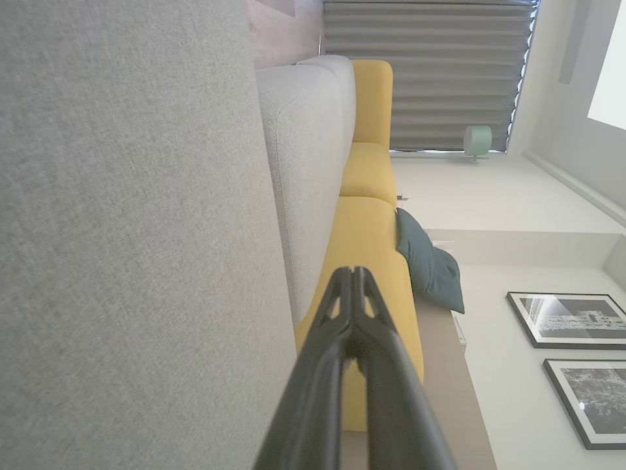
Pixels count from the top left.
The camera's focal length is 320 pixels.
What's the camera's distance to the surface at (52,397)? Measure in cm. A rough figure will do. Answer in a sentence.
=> The surface at (52,397) sits 14 centimeters from the camera.
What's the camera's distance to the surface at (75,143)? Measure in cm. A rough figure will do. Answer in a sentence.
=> The surface at (75,143) sits 15 centimeters from the camera.
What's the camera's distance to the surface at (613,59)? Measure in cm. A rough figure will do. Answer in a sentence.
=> The surface at (613,59) sits 216 centimeters from the camera.
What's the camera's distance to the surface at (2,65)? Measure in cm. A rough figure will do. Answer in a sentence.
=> The surface at (2,65) sits 12 centimeters from the camera.
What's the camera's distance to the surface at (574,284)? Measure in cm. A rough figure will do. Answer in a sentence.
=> The surface at (574,284) sits 182 centimeters from the camera.
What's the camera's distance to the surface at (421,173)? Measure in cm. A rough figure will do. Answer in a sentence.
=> The surface at (421,173) sits 302 centimeters from the camera.
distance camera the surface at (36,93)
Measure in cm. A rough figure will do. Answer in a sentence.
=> The distance from the camera to the surface at (36,93) is 13 centimeters.
